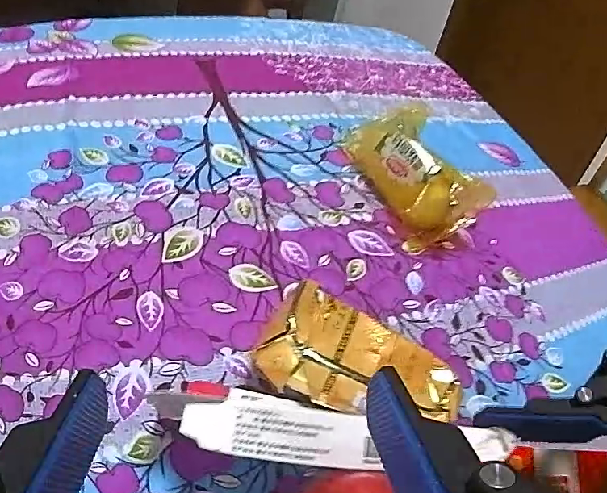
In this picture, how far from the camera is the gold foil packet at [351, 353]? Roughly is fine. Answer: It's roughly 22 centimetres from the lens.
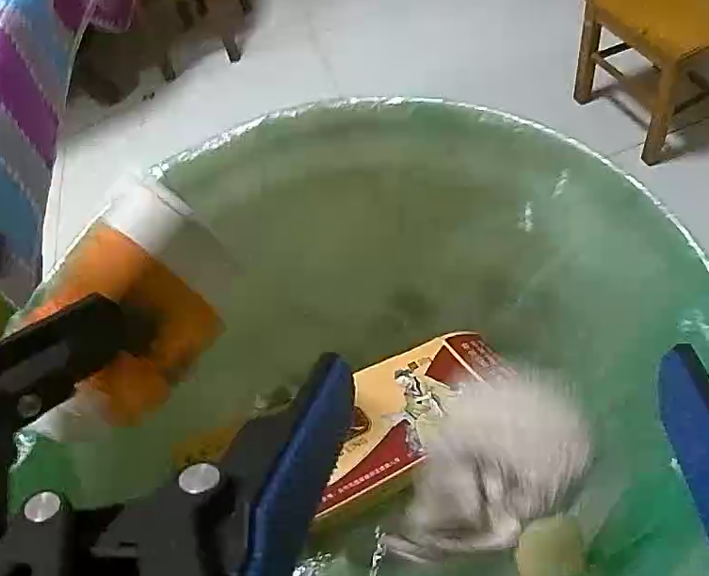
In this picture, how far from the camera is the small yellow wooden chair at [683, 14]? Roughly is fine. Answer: It's roughly 82 centimetres from the lens.
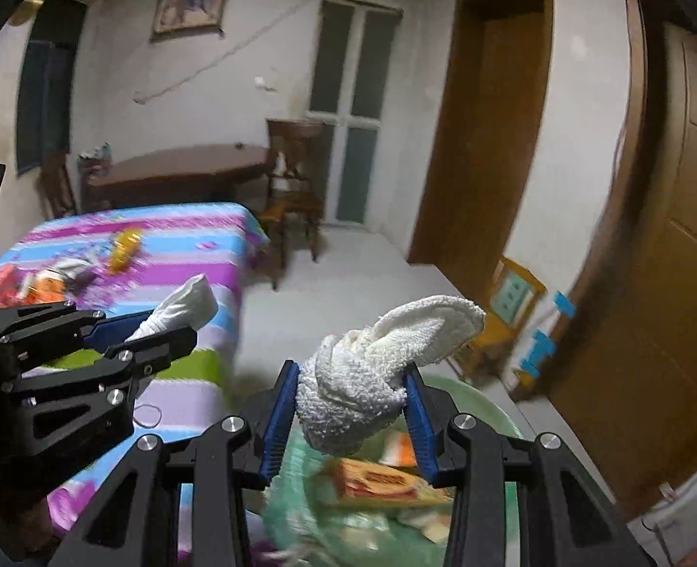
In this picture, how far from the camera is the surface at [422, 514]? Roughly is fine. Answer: It's roughly 27 centimetres from the lens.
